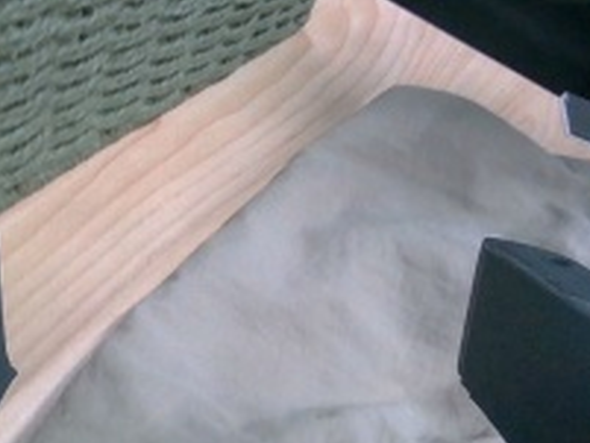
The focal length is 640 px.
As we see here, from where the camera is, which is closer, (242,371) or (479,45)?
(242,371)

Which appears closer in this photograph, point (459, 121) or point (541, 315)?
point (541, 315)

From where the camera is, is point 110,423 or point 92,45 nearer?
point 110,423

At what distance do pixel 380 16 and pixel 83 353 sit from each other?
30.5 cm

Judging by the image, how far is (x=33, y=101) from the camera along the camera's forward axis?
0.19 metres

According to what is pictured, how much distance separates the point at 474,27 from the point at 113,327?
3.622 feet

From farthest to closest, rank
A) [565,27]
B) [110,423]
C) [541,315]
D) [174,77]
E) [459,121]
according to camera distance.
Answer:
[565,27], [459,121], [174,77], [110,423], [541,315]

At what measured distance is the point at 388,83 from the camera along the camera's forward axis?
0.37m

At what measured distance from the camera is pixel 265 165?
28.2cm

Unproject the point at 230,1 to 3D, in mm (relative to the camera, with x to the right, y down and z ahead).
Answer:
(-28, -91, 269)

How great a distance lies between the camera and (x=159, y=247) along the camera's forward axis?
0.23 metres

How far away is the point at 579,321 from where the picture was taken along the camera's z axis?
85mm

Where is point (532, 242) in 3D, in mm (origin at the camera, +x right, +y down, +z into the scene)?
(90, 9, 269)

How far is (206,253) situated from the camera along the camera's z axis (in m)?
0.22

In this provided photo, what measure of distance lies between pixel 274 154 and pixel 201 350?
0.371 feet

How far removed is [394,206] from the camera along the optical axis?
0.27 m

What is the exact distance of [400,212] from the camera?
0.27 meters

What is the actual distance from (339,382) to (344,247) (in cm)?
5.1

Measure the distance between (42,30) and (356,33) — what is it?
0.25 m

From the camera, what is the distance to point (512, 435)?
9.6cm

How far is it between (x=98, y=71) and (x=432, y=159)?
0.480 ft

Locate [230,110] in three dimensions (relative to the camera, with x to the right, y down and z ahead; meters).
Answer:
(-0.031, -0.052, 0.300)

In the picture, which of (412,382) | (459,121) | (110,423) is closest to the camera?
(110,423)
